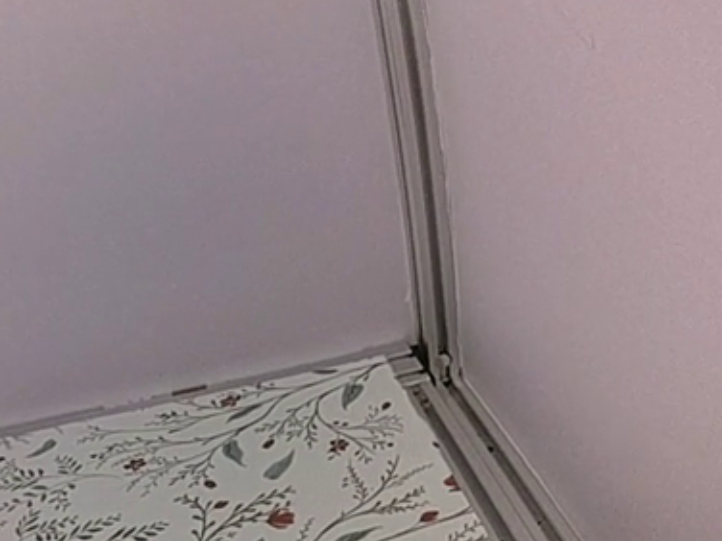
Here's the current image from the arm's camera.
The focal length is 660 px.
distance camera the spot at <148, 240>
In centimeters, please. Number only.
48.7

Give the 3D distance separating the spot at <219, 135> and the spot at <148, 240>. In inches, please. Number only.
3.9

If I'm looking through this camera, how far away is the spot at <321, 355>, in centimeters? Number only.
55.0

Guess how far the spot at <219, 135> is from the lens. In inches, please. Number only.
18.8

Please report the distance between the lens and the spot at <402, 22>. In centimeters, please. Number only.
46.4

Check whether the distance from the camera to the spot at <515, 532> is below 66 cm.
Yes

